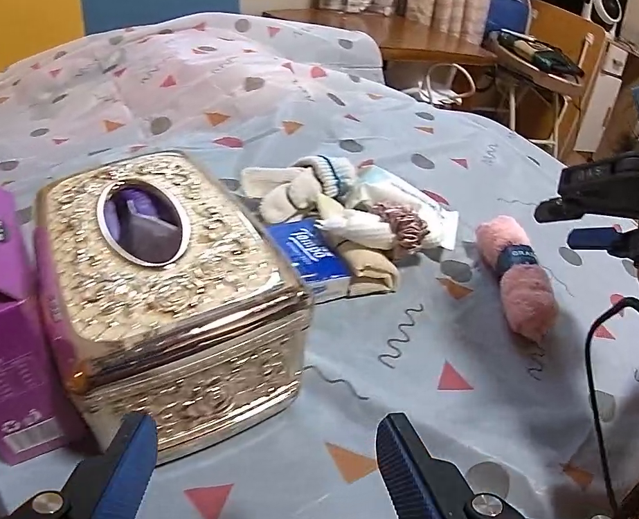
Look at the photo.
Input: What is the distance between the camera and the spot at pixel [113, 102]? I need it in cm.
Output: 58.1 centimeters.
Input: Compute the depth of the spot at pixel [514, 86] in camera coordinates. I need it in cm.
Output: 159.0 centimeters.
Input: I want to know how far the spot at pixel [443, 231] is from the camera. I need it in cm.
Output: 39.8 centimeters.
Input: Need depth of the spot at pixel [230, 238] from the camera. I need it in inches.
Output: 8.3 inches.
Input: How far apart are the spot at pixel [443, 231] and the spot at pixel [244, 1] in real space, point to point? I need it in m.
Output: 1.197 meters.
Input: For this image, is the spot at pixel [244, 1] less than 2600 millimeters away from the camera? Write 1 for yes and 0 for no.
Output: 1
